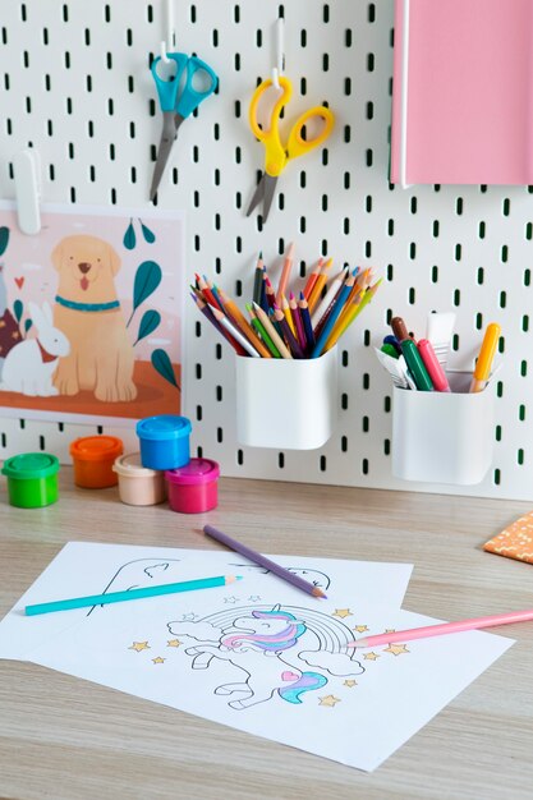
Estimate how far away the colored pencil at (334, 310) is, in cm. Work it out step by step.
Edge pixels: (355, 270), (313, 358)
Real span across the line of sight ≈ 9.3 cm
Span in pixels = √((355 − 313)² + (358 − 270)²) = 98 px
Focal length ≈ 1140 px
Depth = focal length × real span ÷ span in pixels = 1140 × 9.3 ÷ 98 = 108.2 cm
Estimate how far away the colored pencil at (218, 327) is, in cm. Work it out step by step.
Edge pixels: (191, 292), (242, 356)
Real span across the line of sight ≈ 7.9 cm
Span in pixels = √((242 − 191)² + (356 − 292)²) = 82 px
Depth = focal length × real span ÷ span in pixels = 1140 × 7.9 ÷ 82 = 109.8 cm
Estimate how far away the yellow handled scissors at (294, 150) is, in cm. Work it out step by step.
Edge pixels: (329, 108), (246, 216)
Real span across the line of sight ≈ 13.3 cm
Span in pixels = √((329 − 246)² + (216 − 108)²) = 136 px
Depth = focal length × real span ÷ span in pixels = 1140 × 13.3 ÷ 136 = 111.5 cm
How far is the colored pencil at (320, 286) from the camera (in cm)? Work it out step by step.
Edge pixels: (331, 259), (309, 310)
Real span across the line of sight ≈ 5.4 cm
Span in pixels = √((331 − 309)² + (310 − 259)²) = 56 px
Depth = focal length × real span ÷ span in pixels = 1140 × 5.4 ÷ 56 = 109.9 cm
